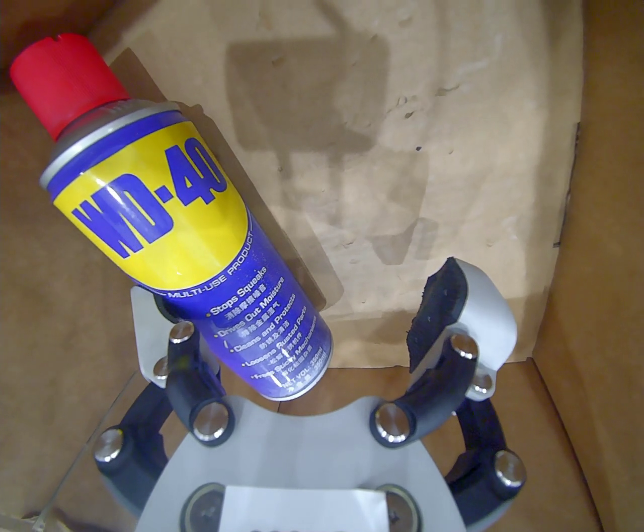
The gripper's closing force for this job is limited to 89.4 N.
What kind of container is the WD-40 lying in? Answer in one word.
Box
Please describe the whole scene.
A blue and yellow WD-40 can with a red cap lies inside a brown cardboard box. A grey and black two-fingered gripper reaches in from the bottom of the view, and shadows fall across the cardboard.
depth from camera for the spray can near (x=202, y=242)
approximately 9.1 centimetres
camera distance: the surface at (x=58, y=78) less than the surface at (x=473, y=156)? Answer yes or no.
yes
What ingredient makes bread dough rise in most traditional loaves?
Yeast
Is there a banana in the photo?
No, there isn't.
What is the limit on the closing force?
89.4 N
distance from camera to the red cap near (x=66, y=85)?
approximately 7.4 centimetres
